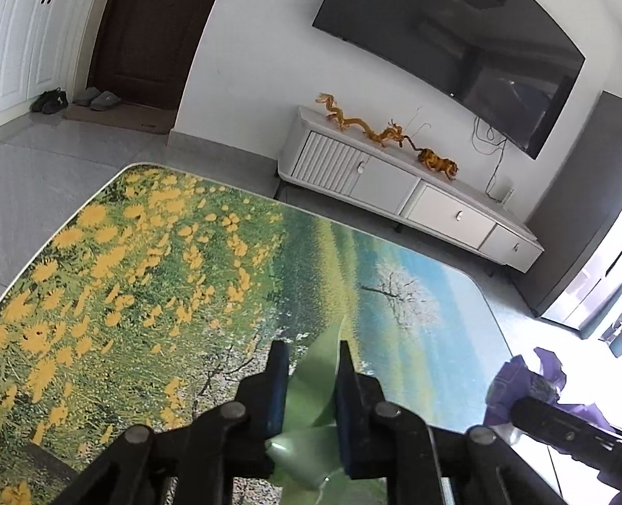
Q: From where this photo was taken, how far away is pixel (447, 66), in inches? Format: JSON
A: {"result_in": 51}
Q: From where this photo was taken, how far away is pixel (134, 246), in inches? Format: JSON
A: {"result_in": 10}
Q: From where this photo was taken, how far away is pixel (282, 141), in inches? Format: JSON
A: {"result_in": 61}
Q: From where this photo was taken, how far away is pixel (516, 427), in inches? Format: JSON
A: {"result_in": 5}
